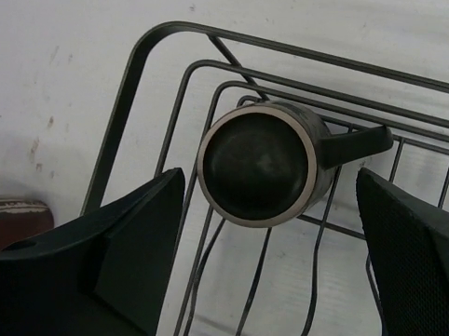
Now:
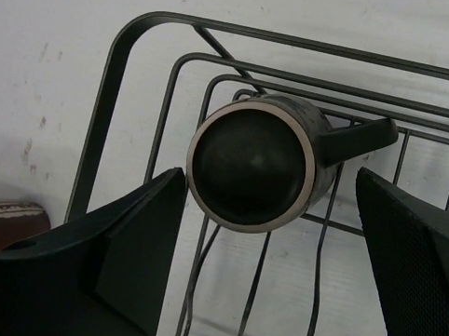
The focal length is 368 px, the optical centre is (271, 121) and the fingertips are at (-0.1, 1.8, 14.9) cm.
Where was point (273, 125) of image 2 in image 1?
[279, 128]
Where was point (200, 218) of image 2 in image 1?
[202, 219]
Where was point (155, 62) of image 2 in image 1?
[165, 68]
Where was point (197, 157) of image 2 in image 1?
[207, 157]
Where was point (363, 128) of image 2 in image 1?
[361, 135]
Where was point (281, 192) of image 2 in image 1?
[284, 191]
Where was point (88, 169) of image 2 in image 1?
[104, 169]
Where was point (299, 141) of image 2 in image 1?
[303, 143]
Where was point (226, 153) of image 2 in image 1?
[234, 153]
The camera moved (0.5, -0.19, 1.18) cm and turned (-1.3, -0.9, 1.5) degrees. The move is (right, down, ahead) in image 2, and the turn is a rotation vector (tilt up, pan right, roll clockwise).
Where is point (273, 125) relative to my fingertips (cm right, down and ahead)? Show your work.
Match in image 1: (279, 128)
Lens distortion: small
Without the rotation = (279, 128) rotated by (1.3, 0.9, -1.5) degrees = (285, 119)
Parallax in x = 285 - 273 = 12 px
Pixels from centre = 285 - 271 = 14 px
Depth = (focal length * move right - pixels from centre * move ahead) / parallax = (368 * 0.5 - 14 * 1.18) / 12 = (184 - 16.52) / 12 = 167.48 / 12 = 14.0 cm
Right of the camera = (x - centre x) * depth / focal length = (273 - 271) * 14.0 / 368 = 0.1 cm
Down from the camera = (y - centre y) * depth / focal length = (125 - 121) * 14.0 / 368 = 0.2 cm
Offset = (right, down, depth) - fingertips = (0.1, 0.2, 14.0) - (-0.1, 1.8, 14.9) = (0.2, -1.6, -0.9) cm
Between the fingers? maybe
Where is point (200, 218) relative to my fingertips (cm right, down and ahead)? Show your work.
Match in image 1: (202, 219)
Lens distortion: small, but the point shifts too little to triangulate reliably
Depth ≈ 25.3 cm
Right of the camera = (x - centre x) * depth / focal length = (200 - 271) * 25.3 / 368 = -4.9 cm
Down from the camera = (y - centre y) * depth / focal length = (218 - 121) * 25.3 / 368 = 6.7 cm
Offset = (right, down, depth) - fingertips = (-4.9, 6.7, 25.3) - (-0.1, 1.8, 14.9) = (-4.8, 4.9, 10.4) cm
Between the fingers? no
